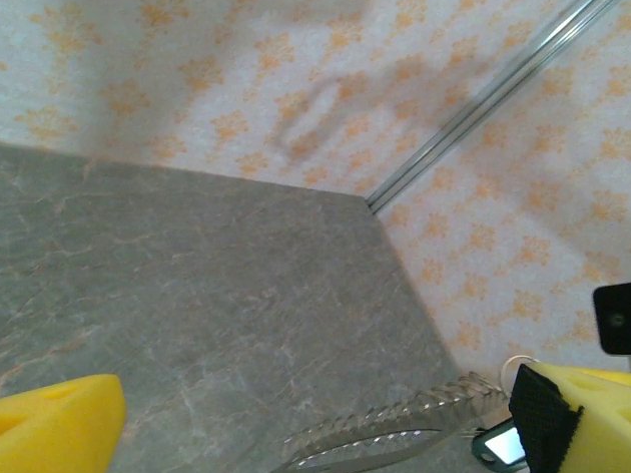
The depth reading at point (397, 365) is 628 mm.
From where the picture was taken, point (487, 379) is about 718 mm away.
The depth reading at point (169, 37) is 427 mm.
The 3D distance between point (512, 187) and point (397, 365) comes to 370 mm.
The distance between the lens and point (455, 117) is 751 mm.
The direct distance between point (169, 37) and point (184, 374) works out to 366 mm.
